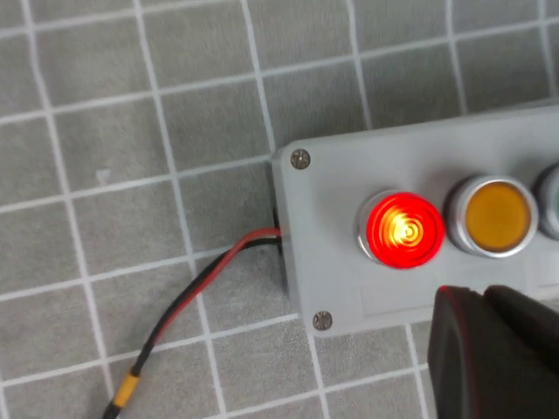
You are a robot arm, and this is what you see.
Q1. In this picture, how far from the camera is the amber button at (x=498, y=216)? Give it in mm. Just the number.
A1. 178

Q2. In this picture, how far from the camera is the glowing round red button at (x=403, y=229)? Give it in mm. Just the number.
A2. 169

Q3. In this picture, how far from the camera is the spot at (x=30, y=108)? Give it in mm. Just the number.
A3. 237

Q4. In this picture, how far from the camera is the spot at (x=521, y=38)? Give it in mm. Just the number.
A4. 257

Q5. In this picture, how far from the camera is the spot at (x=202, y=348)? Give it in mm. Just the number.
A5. 246

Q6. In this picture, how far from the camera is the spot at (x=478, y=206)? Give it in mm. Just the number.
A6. 178

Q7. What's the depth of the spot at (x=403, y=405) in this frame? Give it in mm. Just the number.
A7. 256

